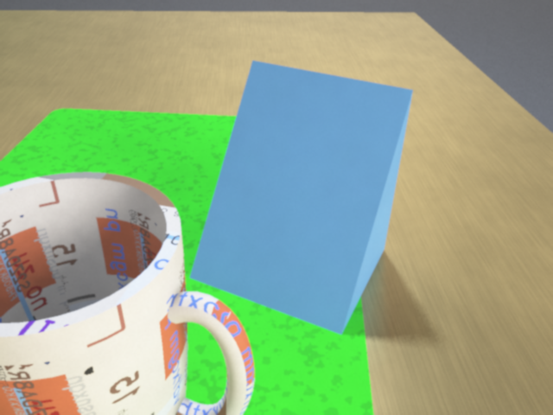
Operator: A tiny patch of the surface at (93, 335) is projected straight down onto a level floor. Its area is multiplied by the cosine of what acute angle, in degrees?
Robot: 90
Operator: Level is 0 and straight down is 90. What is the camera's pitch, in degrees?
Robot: 34
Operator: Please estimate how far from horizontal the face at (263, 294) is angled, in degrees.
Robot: 53
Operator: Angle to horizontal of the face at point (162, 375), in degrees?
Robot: 87
